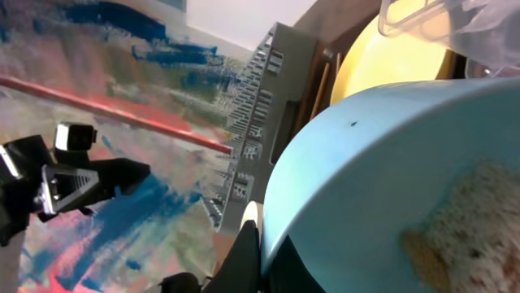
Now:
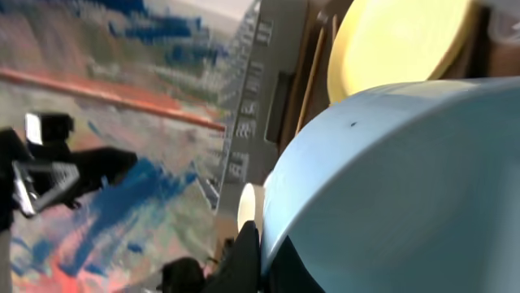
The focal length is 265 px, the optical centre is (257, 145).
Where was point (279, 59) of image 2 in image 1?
[287, 89]
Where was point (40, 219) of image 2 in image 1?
[45, 228]
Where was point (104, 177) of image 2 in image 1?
[117, 187]
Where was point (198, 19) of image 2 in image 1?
[214, 48]
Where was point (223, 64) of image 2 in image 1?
[234, 90]
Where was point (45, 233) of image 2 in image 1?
[48, 243]
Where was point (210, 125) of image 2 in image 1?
[217, 147]
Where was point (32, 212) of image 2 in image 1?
[53, 212]
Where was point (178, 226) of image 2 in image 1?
[178, 245]
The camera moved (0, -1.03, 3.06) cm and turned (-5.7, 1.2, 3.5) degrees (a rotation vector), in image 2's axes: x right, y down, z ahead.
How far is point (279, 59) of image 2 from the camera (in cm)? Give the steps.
In image 1: (287, 89)
Lens distortion: small
Without the rotation = (287, 89) rotated by (5.7, -1.2, -3.5) degrees = (278, 59)
Shift in x = 278 - 279 = -1 px, too small to triangulate
Depth ~ 53.8 cm
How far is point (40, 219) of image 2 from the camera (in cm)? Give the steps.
In image 1: (45, 228)
Lens distortion: small
Without the rotation = (45, 228) rotated by (5.7, -1.2, -3.5) degrees = (47, 214)
Shift in x = 47 - 40 = 7 px, too small to triangulate
Depth ~ 92.5 cm
